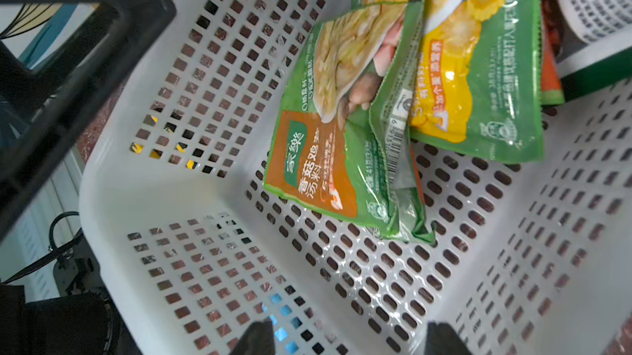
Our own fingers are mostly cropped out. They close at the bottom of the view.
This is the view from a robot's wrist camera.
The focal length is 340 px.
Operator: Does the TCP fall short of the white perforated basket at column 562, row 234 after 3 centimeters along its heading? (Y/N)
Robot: Y
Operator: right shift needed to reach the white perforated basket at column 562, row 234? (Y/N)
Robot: Y
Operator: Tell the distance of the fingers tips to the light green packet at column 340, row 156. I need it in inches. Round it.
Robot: Close to 4 inches.
